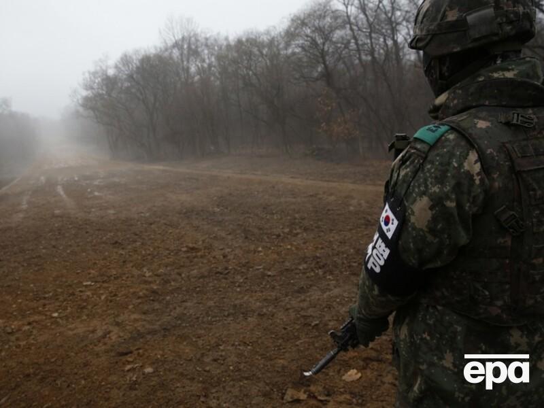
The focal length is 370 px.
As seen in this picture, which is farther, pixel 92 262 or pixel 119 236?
pixel 119 236

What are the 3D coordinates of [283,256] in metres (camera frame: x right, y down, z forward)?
(0.19, 0.85, 6.07)

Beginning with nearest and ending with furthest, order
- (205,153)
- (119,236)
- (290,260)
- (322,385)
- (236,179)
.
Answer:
(322,385), (290,260), (119,236), (236,179), (205,153)

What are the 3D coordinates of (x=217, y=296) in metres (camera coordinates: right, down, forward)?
(-0.70, 1.19, 4.78)

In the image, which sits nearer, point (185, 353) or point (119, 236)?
point (185, 353)

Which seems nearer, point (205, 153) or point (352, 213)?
point (352, 213)

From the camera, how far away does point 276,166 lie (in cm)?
2034

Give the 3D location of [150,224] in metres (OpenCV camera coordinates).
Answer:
(-2.82, 0.47, 8.66)

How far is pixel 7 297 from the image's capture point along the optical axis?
16.8ft

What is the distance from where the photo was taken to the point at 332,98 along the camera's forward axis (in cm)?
2339

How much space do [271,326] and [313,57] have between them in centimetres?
2197

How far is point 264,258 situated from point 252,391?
3.10 metres

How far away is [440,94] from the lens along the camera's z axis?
1645 millimetres

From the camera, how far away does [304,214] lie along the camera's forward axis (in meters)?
8.52

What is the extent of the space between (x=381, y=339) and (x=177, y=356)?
1.95 metres

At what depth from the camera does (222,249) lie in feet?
21.6

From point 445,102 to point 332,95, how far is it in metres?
23.0

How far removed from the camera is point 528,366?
1433 millimetres

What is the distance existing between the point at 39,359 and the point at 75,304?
123 centimetres

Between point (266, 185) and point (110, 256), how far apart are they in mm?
7412

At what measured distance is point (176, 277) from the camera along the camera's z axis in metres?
5.51

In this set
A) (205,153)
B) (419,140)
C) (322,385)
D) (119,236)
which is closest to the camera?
(419,140)

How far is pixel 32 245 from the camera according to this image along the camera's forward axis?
24.3 feet
